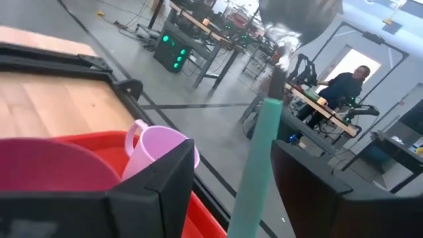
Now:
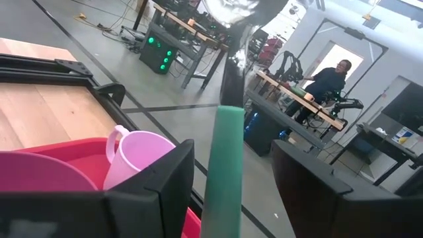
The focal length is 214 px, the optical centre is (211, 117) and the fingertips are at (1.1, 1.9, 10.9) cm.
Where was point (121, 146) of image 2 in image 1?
[142, 139]
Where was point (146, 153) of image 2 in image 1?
[164, 147]
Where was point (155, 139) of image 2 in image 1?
[174, 134]
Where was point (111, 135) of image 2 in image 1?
[131, 128]
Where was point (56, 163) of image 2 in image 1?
[83, 152]
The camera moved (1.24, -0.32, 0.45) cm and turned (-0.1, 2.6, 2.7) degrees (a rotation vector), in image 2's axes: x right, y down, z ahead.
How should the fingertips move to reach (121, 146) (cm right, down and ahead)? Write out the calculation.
In image 1: (142, 139)
Lens distortion: small
With the camera's turn undone = (142, 139) rotated by (0.1, -2.6, -2.7) degrees = (132, 142)
Shift in x = 132 - 121 = 11 px
Pixels from centre = 132 - 211 = -79 px
Depth = (focal length * move right - pixels from centre * move ahead) / shift = (214 * 1.24 - (-79) * 0.45) / 11 = (265.36 - (-35.55)) / 11 = 300.91 / 11 = 27.4 cm
Right of the camera = (x - centre x) * depth / focal length = (121 - 211) * 27.4 / 214 = -11.5 cm
Down from the camera = (y - centre y) * depth / focal length = (146 - 117) * 27.4 / 214 = 3.7 cm
Offset = (right, down, depth) - fingertips = (-11.5, 3.7, 27.4) - (1.1, 1.9, 10.9) = (-12.6, 1.8, 16.5) cm
Would the fingertips close on that exact spot? no
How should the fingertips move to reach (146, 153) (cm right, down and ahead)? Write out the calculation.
In image 1: (164, 147)
Lens distortion: small
With the camera's turn undone = (164, 147) rotated by (0.1, -2.6, -2.7) degrees = (155, 149)
Shift in x = 155 - 146 = 9 px, too small to triangulate
Depth ~ 31.4 cm
Right of the camera = (x - centre x) * depth / focal length = (146 - 211) * 31.4 / 214 = -9.5 cm
Down from the camera = (y - centre y) * depth / focal length = (153 - 117) * 31.4 / 214 = 5.3 cm
Offset = (right, down, depth) - fingertips = (-9.5, 5.3, 31.4) - (1.1, 1.9, 10.9) = (-10.6, 3.4, 20.5) cm
Would the fingertips close on that exact spot? no
